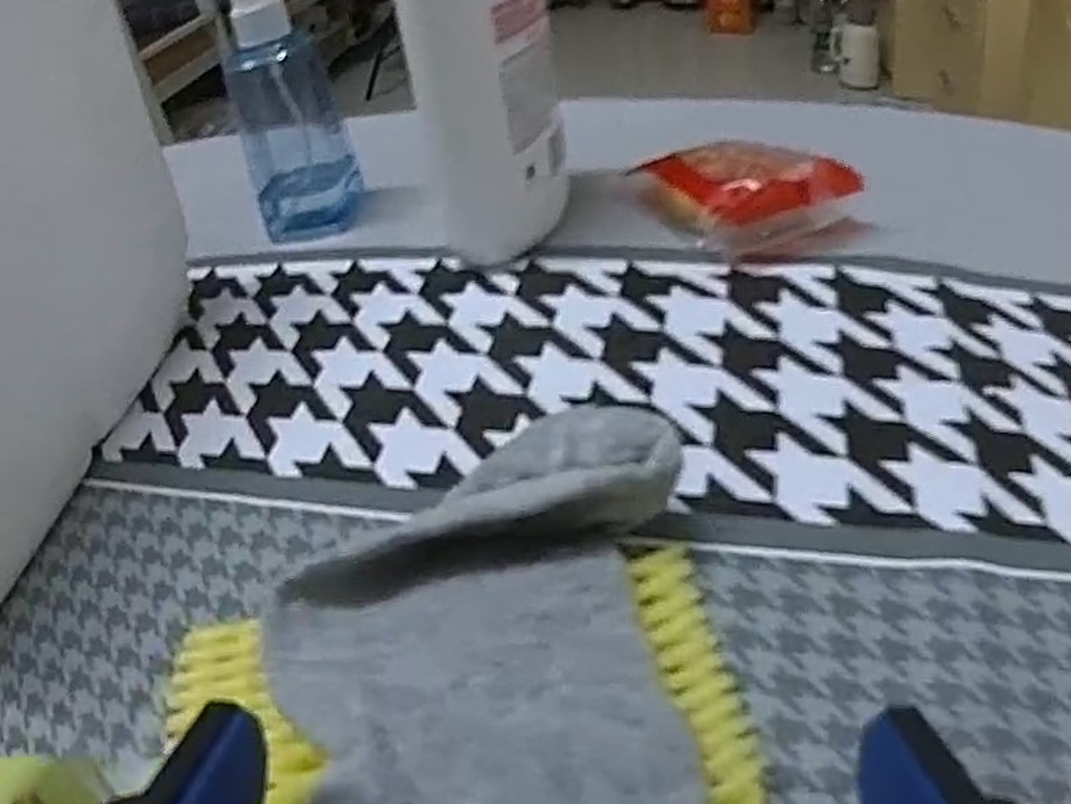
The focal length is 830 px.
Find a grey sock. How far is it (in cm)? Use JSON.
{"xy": [479, 745], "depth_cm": 14.9}
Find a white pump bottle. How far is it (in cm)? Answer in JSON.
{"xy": [479, 39], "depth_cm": 23.5}
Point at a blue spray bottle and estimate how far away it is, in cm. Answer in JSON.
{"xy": [289, 121], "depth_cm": 30.3}
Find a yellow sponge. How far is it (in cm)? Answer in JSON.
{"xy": [696, 690], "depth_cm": 16.1}
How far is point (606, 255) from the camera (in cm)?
29.2
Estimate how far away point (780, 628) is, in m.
0.176
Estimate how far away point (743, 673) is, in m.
0.170
